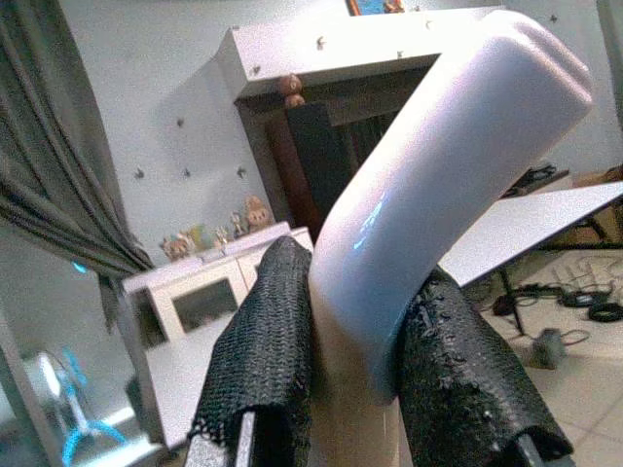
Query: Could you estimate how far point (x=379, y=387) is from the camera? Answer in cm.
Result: 7.6 cm
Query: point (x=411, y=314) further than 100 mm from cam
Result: no
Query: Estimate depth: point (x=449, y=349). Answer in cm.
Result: 5.9 cm
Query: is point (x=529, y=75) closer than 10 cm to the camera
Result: yes
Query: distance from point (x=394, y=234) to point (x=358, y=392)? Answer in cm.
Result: 3.2 cm
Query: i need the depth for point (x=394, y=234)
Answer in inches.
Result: 2.7 in
